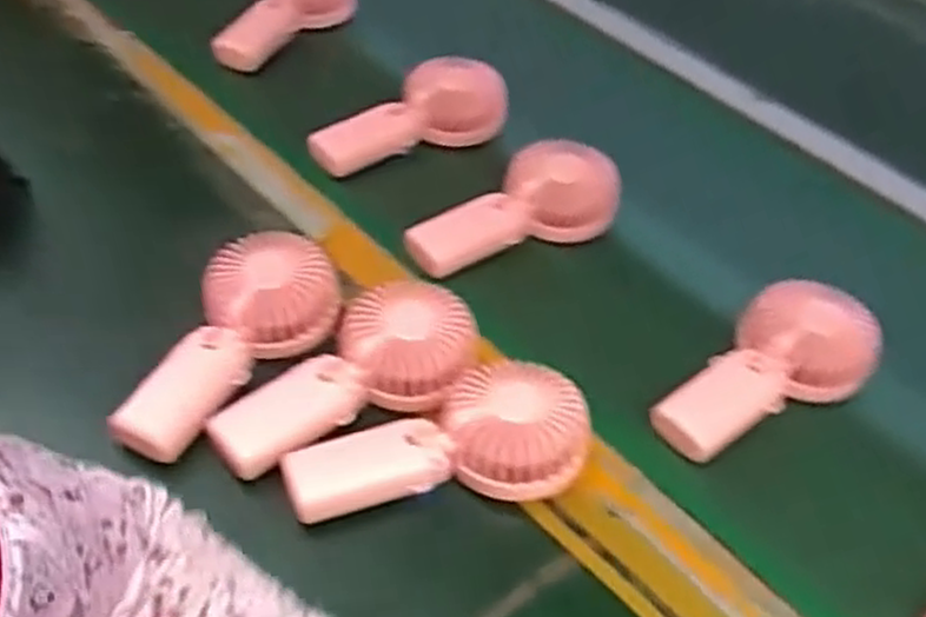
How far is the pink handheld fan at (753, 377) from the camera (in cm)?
61.8
